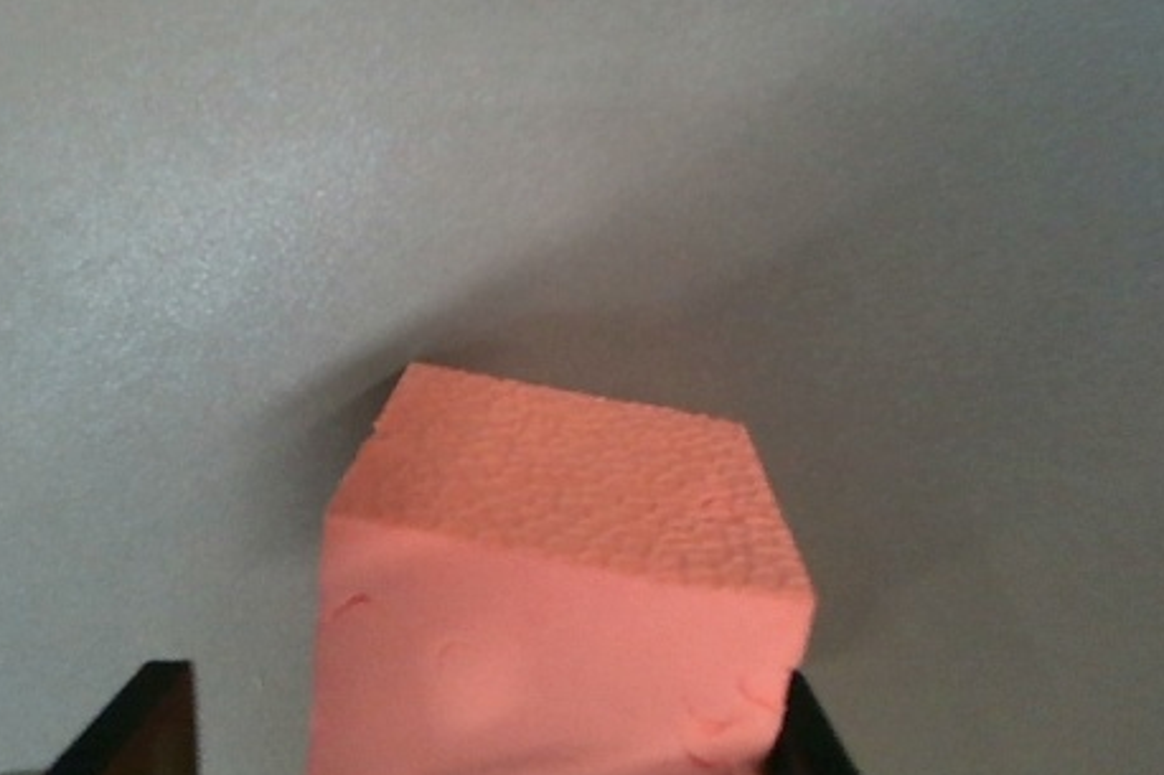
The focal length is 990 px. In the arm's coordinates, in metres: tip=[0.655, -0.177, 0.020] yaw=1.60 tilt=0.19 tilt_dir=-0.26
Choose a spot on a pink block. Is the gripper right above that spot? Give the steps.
Pink block: at (565, 593)
Spot straight below the gripper: (474, 723)
Offset right in the picture ≈ 0.016 m
Offset up in the picture ≈ 0.045 m
Picture right, in the arm's axes = (cos(yaw), sin(yaw)) = (cos(1.60), sin(1.60)) = (-0.029, 1.000)
Picture up, in the arm's axes = (-sin(yaw), cos(yaw)) = (-1.000, -0.029)
Move = offset right * picture right + offset up * picture up = 0.016 * (-0.029, 1.000) + 0.045 * (-1.000, -0.029) = (-0.045, 0.015) m
Goal = tip + move = (0.655, -0.177) + (-0.045, 0.015) = (0.610, -0.162) m
Length of the move = sqrt((-0.045)^2 + 0.015^2) = 0.047 m
Lined up (within 0.02 m)? 0.047 >= 0.02, so no
